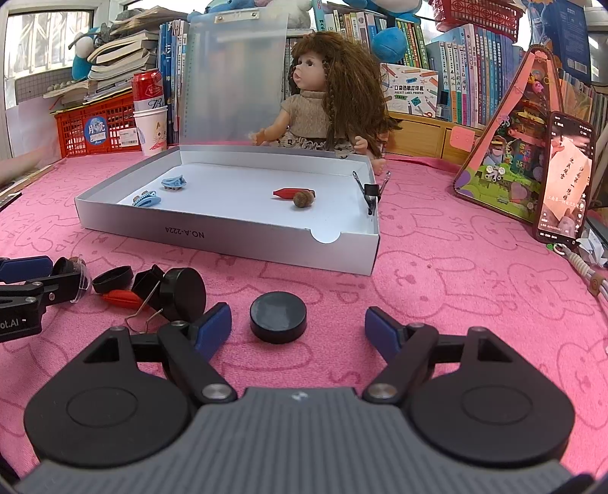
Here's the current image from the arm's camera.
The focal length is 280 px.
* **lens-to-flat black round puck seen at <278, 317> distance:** 15.8 cm
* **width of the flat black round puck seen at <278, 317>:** 3.2 cm
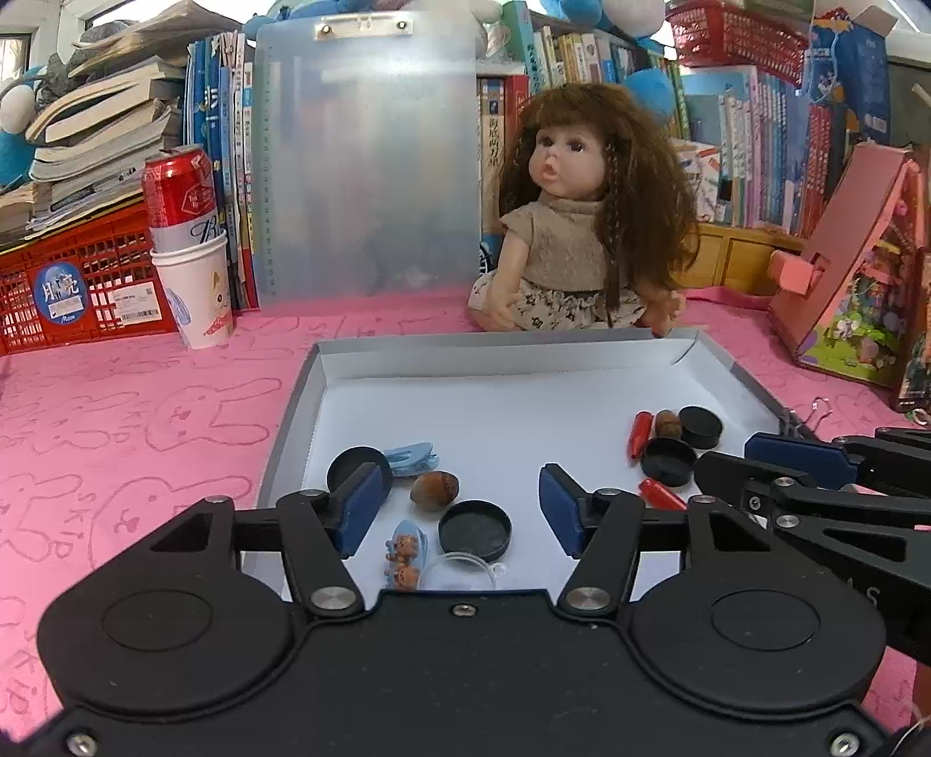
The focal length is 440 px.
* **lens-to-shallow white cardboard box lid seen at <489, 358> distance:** 31.0 cm
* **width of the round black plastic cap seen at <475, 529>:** 3.5 cm
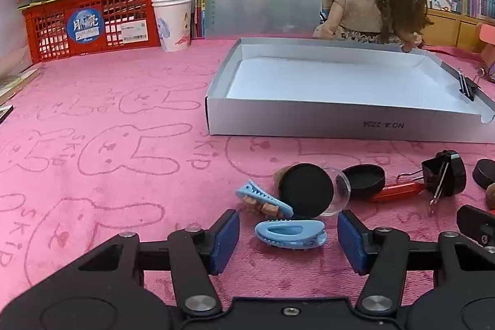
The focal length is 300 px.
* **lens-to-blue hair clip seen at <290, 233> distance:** 16.2 cm
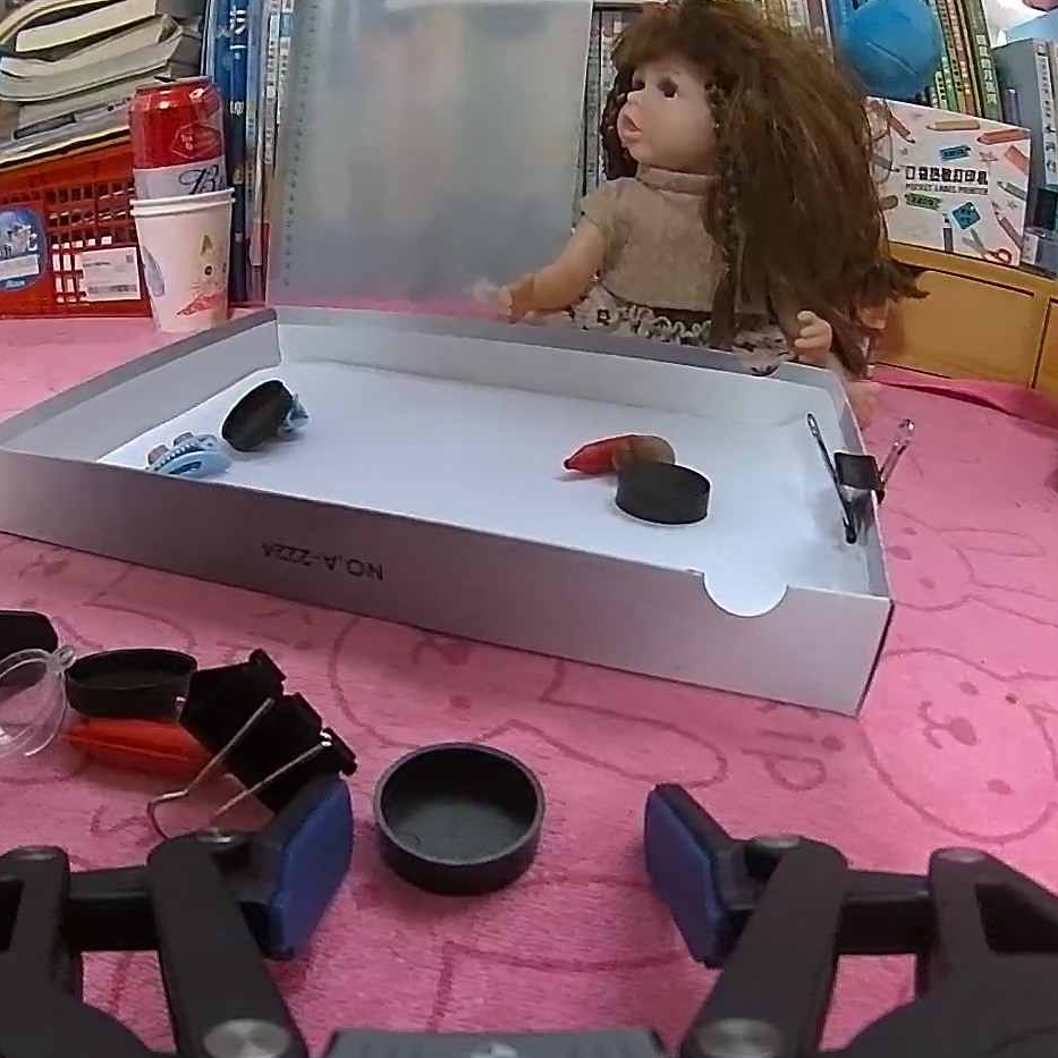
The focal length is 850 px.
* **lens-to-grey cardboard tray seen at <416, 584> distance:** 22.5 cm
